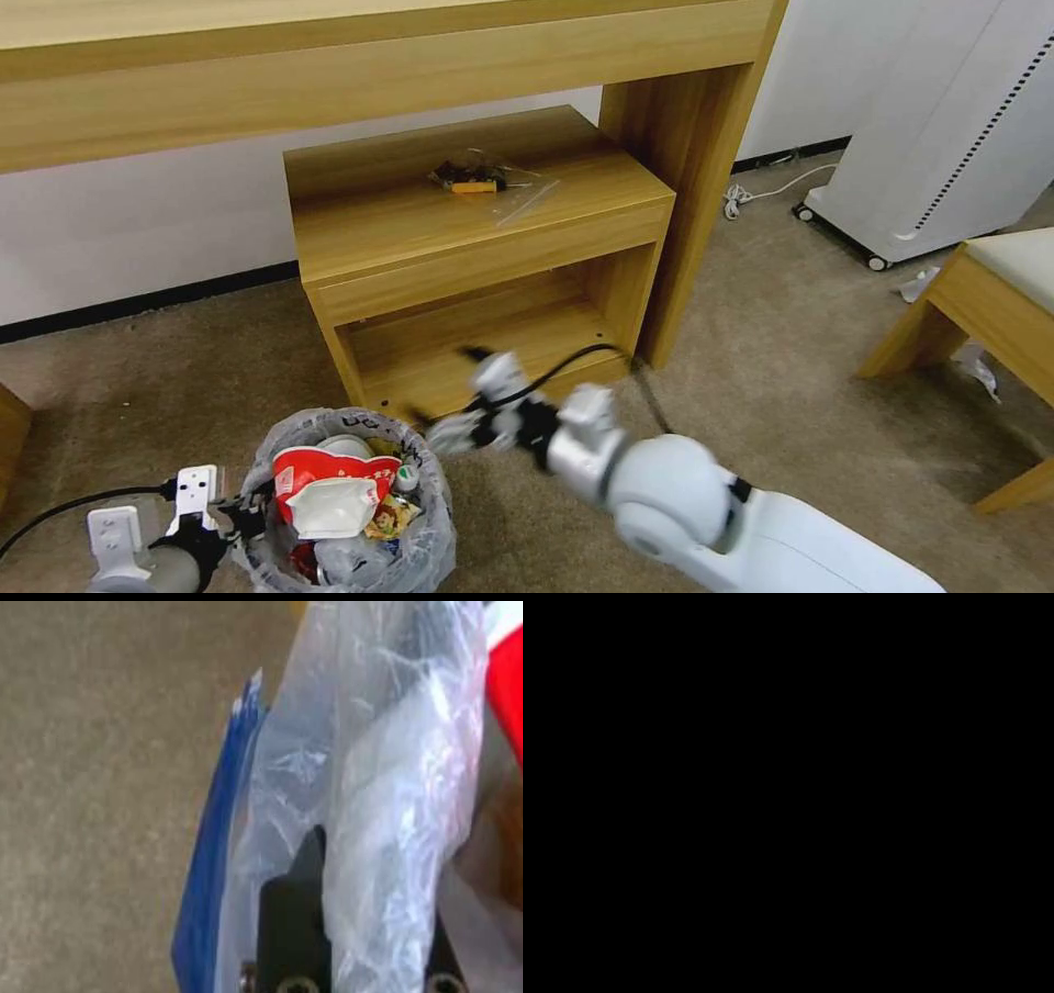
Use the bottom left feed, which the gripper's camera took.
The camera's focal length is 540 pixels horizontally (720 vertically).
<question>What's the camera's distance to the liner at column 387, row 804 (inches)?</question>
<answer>4.1</answer>
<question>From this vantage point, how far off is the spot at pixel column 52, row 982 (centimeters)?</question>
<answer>40.1</answer>
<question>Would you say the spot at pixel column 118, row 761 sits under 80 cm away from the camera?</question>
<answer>yes</answer>
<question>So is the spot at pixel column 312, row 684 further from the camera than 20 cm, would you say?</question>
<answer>no</answer>
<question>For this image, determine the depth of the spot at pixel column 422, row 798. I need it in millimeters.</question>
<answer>103</answer>
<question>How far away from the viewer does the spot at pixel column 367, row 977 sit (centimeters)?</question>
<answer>9.9</answer>
